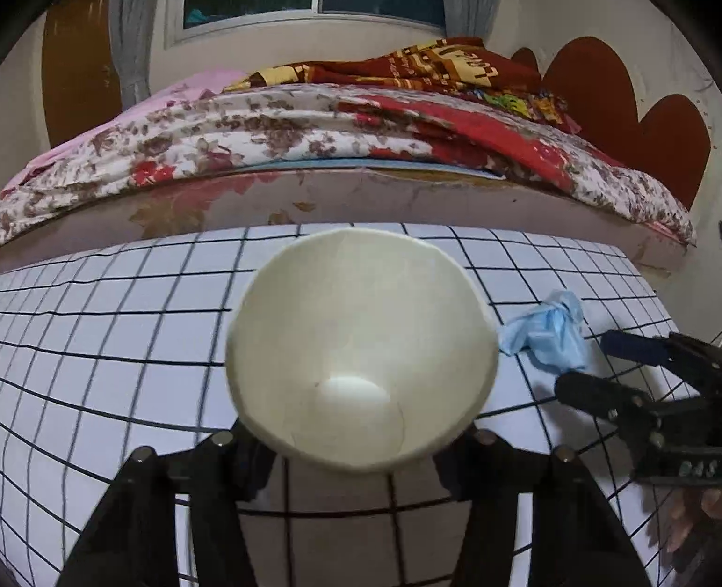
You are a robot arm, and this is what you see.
1. What distance separates the paper cup at (360,327) from the camera?
115 mm.
2. I want to know how far the point at (245,197) is from the camera.
264 mm.
3. is the camera less than 70 mm away from the mask at (547,336)
Nope.
4. Please tell me the depth of the point at (396,286) as seen from the camera.
102 mm.
